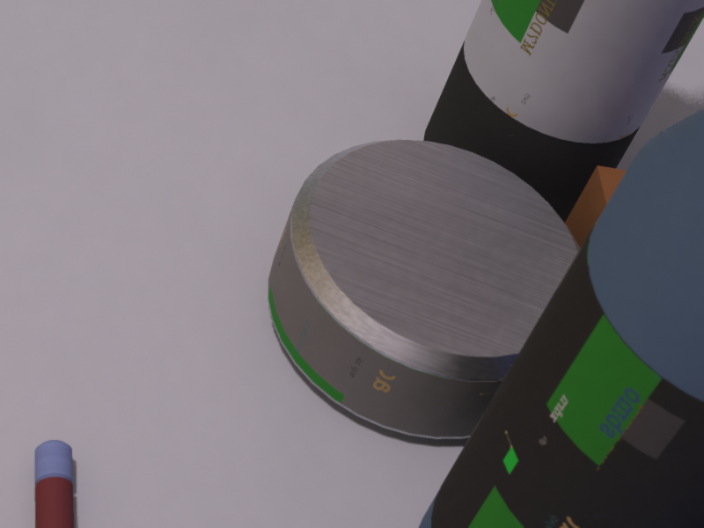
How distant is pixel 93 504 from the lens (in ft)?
1.164

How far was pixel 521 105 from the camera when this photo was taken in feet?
1.400

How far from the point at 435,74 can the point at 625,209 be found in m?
0.231

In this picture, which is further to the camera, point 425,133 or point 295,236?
point 425,133

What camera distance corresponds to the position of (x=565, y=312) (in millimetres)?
296

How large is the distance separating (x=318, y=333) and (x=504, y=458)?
3.09 inches

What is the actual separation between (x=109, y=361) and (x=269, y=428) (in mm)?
45

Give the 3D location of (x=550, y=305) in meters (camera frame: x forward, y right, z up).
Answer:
(0.308, 0.041, -0.009)

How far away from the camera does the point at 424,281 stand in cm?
38.5

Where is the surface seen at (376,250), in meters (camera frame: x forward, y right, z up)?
(0.387, 0.006, 0.004)

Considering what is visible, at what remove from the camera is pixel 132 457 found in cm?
36.7

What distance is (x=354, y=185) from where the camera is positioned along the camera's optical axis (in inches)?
15.79

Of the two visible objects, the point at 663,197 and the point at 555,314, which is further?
the point at 555,314

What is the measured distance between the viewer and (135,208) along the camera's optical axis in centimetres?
42.1

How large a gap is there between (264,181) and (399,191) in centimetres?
5.5

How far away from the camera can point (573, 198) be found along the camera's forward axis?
0.453 metres

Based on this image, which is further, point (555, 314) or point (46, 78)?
point (46, 78)
